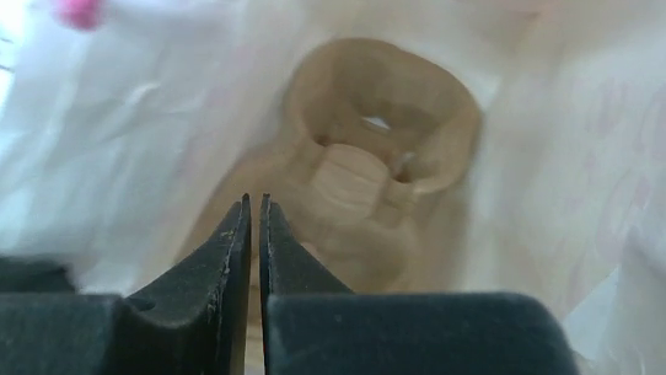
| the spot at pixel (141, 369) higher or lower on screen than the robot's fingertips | lower |
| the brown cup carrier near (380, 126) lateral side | right |
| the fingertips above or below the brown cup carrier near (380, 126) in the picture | below |
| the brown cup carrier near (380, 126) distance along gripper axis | 5.1in |
